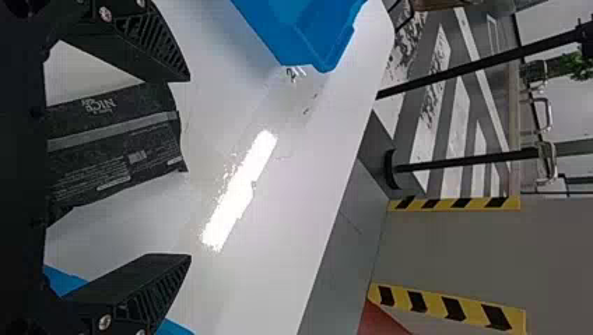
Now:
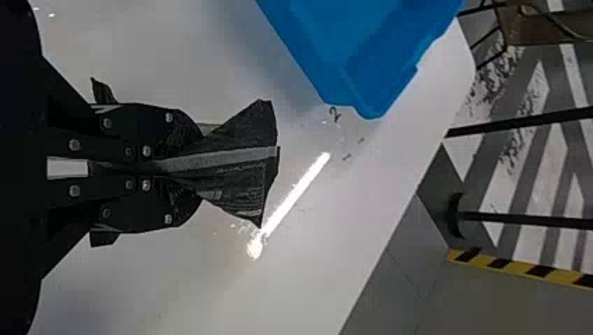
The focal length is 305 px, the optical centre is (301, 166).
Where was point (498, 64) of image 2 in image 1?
[408, 30]
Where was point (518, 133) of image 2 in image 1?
[431, 90]
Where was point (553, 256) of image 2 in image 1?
[469, 189]
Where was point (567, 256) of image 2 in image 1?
[479, 187]
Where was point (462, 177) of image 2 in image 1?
[391, 136]
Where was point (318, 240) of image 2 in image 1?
[295, 183]
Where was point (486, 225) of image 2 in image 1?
[415, 174]
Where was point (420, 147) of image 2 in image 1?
[361, 99]
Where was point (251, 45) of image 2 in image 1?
[212, 15]
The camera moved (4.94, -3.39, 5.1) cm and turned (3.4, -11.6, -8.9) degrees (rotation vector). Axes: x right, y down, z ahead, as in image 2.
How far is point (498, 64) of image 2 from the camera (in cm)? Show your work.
Same point in image 1: (408, 30)
Lens distortion: small
With the camera's turn undone = (408, 30) rotated by (-3.4, 11.6, 8.9) degrees = (501, 63)
Shift in x = 501 - 498 = 3 px, too small to triangulate
Estimated depth ~ 269.3 cm
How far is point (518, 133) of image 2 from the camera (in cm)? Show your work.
Same point in image 1: (431, 90)
Lens distortion: small
With the camera's turn undone = (431, 90) rotated by (-3.4, 11.6, 8.9) degrees = (520, 129)
Shift in y = 129 - 133 = -4 px, too small to triangulate
Estimated depth ~ 279.9 cm
